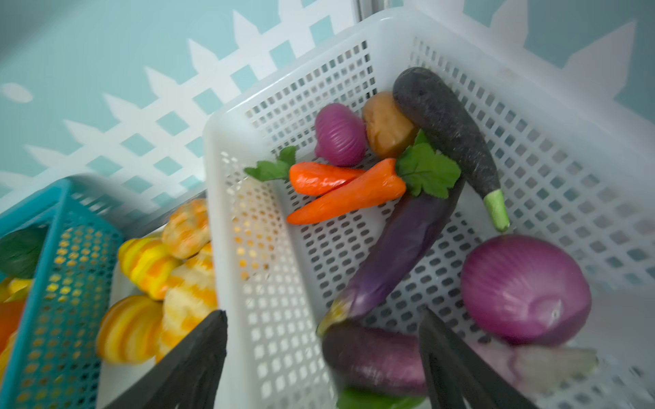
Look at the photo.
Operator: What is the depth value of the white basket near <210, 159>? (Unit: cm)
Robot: The camera is 23.8 cm from the white basket near <210, 159>.
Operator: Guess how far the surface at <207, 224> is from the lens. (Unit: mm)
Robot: Its depth is about 292 mm.
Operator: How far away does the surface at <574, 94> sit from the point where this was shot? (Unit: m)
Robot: Approximately 0.141 m.
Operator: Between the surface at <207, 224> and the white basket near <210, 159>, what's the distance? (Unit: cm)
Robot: roughly 9.4 cm
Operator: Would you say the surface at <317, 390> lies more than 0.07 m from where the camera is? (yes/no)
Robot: yes
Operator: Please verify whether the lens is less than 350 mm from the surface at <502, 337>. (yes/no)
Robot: yes
